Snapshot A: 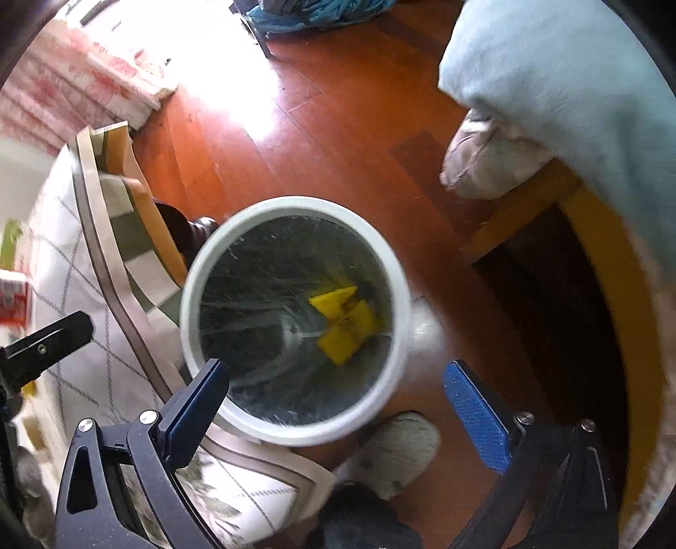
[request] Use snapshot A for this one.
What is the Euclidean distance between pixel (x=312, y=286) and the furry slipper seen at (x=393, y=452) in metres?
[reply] Approximately 0.328 m
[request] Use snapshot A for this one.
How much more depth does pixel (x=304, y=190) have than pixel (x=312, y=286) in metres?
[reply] Approximately 0.127 m
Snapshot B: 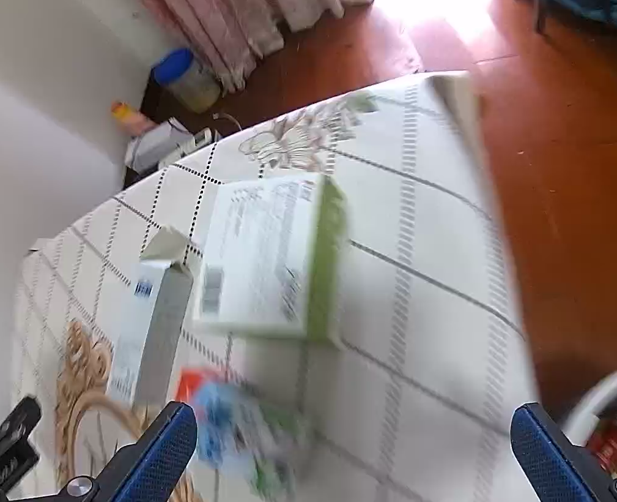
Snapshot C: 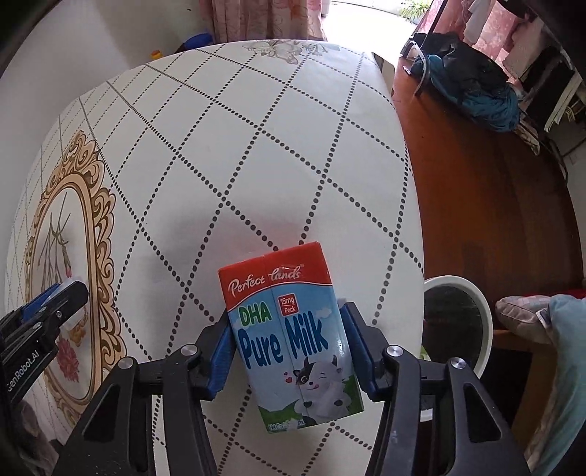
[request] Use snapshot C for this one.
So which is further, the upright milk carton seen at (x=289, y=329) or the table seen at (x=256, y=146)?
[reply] The table
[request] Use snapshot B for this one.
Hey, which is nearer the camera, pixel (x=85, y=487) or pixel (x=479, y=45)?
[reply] Pixel (x=85, y=487)
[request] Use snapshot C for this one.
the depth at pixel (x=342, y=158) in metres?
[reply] Approximately 0.146 m
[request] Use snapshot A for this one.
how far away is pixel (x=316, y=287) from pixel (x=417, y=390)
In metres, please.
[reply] Approximately 0.276 m
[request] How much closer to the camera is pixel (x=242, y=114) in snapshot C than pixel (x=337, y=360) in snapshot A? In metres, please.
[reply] 0.271 m
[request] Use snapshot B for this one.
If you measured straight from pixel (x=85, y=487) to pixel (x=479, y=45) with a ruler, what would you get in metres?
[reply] Approximately 1.052 m
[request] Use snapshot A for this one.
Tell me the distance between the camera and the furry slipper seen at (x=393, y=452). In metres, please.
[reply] Approximately 0.386 m
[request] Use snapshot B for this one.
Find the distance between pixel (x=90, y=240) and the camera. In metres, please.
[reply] Approximately 0.364 m
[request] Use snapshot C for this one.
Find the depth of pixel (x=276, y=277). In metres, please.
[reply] Approximately 0.093 m
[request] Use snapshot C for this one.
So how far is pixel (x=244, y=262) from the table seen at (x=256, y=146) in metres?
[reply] Approximately 0.095 m
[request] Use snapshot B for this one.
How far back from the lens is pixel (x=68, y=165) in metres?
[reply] Approximately 0.800 m
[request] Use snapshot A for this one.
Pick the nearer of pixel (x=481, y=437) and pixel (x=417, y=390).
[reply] Pixel (x=481, y=437)
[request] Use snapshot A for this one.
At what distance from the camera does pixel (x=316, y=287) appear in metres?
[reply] Approximately 0.434 m
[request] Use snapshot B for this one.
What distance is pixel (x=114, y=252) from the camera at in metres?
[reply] Approximately 0.338 m
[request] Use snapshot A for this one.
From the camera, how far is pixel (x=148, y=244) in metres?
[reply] Approximately 0.323 m
